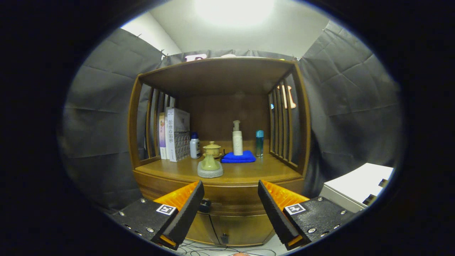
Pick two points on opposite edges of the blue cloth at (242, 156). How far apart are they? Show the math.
Actual size ~ 14.0 cm
Opposite edges: (223, 157), (254, 156)
Size in the image = sqrt((254 - 223)**2 + (157 - 156)**2) = 31 px
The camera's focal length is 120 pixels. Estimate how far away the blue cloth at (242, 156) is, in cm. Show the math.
Depth = focal length * actual size / size in the image = 120 * 14.0 / 31 = 54.2 cm
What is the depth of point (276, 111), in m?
0.508
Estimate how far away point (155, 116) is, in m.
0.429
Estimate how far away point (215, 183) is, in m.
0.268
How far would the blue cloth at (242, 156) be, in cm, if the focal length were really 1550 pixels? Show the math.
Depth = focal length * actual size / size in the image = 1550 * 14.0 / 31 = 700.0 cm
